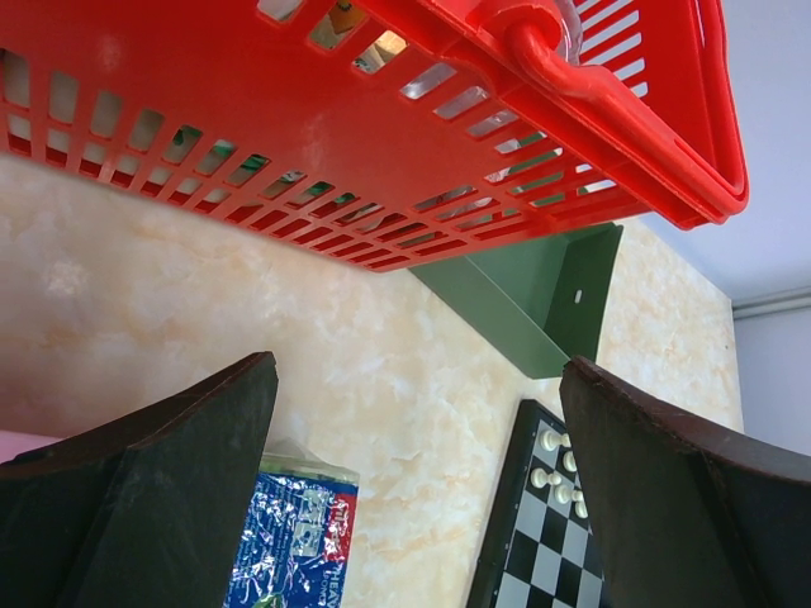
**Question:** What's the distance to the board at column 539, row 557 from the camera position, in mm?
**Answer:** 405 mm

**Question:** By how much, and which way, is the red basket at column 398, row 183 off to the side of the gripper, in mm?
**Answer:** left by 8 mm

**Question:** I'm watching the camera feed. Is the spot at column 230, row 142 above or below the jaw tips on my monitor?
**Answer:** above

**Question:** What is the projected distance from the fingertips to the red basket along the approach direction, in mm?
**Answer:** 109 mm

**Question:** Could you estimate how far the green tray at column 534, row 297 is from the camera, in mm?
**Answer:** 501 mm

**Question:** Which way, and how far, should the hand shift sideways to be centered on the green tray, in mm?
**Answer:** right by 120 mm

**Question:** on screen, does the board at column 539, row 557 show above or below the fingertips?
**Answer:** below

